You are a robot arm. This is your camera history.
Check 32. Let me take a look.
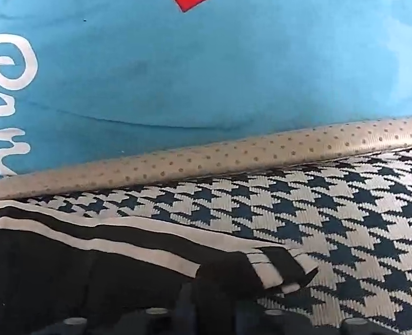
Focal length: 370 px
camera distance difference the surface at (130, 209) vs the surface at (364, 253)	2.5 in
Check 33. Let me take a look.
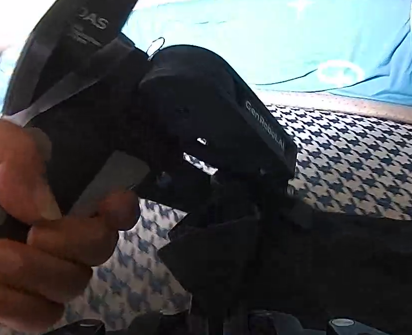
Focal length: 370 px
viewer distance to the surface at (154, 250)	12.6 in
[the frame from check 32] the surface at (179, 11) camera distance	10.3 in
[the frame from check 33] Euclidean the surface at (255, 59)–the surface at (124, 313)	18.5 in
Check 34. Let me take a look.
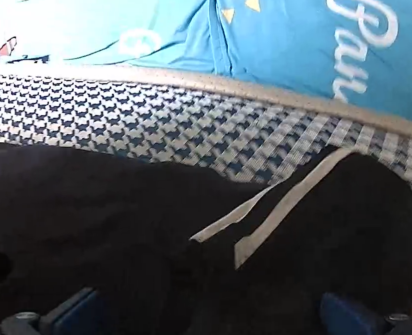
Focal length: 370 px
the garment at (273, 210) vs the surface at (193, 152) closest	the garment at (273, 210)
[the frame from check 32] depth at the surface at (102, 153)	11.4 in
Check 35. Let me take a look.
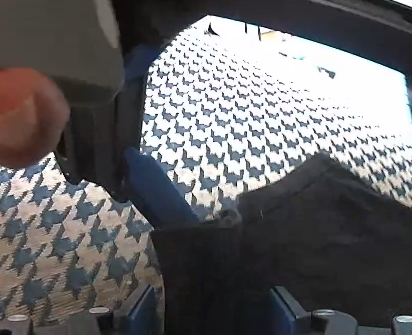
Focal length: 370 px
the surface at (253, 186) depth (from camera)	10.5 in
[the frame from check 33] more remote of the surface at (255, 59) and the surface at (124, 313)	the surface at (255, 59)
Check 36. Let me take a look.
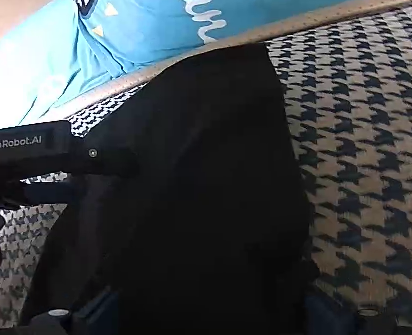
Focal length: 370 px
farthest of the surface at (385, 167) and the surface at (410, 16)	the surface at (410, 16)
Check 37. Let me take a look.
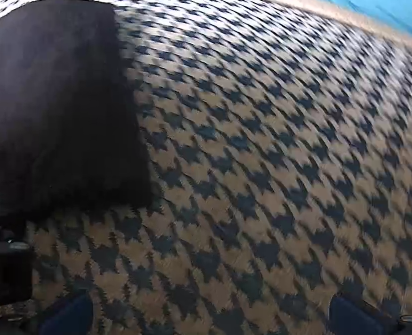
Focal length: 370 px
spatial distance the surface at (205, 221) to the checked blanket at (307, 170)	2.7 in
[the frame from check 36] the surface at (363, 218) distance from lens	6.7 in
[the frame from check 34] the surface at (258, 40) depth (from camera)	16.2 in
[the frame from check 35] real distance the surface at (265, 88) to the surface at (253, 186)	8.4 in
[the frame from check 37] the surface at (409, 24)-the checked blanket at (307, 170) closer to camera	the checked blanket at (307, 170)
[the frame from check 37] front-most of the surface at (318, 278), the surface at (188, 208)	the surface at (318, 278)
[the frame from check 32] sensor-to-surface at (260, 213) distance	8.4 in
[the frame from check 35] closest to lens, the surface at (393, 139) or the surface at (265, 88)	the surface at (393, 139)
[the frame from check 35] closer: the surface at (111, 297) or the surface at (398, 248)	the surface at (111, 297)
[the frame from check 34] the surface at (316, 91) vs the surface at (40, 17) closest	the surface at (316, 91)
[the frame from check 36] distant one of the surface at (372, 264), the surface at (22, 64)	the surface at (22, 64)
